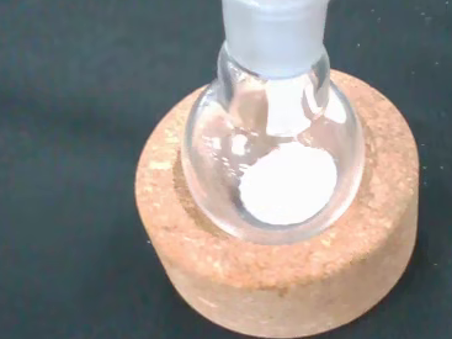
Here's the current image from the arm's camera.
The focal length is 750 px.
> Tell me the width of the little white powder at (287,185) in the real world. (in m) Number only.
0.025
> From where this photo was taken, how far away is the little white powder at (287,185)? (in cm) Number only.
19.0
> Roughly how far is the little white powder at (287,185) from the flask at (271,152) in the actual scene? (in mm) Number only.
10
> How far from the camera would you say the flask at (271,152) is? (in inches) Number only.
7.3
